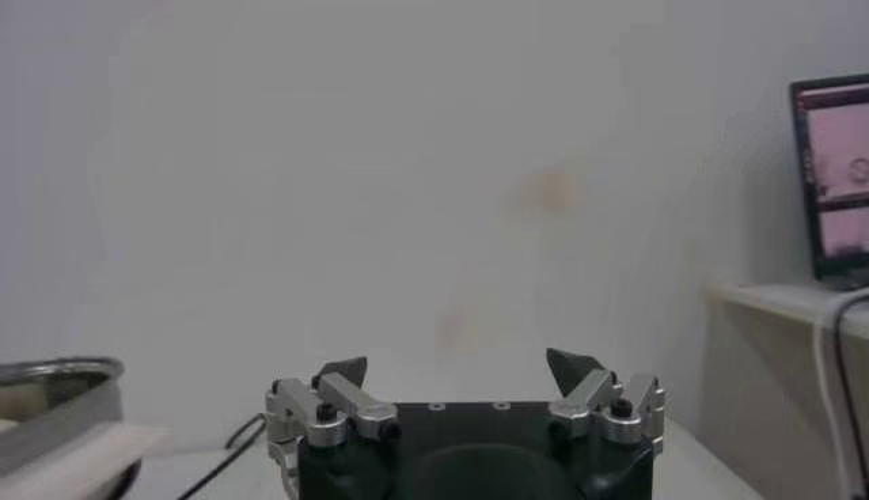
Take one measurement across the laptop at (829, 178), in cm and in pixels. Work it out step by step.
True size ≈ 26.3 cm
Edges: (829, 78), (829, 283)
Size in the image = 283 - 78 = 205 px
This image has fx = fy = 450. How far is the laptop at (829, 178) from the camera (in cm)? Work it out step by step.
Distance = focal length × true size / size in the image = 450 × 26.3 / 205 = 57.7 cm
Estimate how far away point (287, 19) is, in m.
0.629
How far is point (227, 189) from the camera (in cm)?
64.6
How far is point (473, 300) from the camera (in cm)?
66.3
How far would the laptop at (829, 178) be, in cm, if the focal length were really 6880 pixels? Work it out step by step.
Distance = focal length × true size / size in the image = 6880 × 26.3 / 205 = 882.7 cm
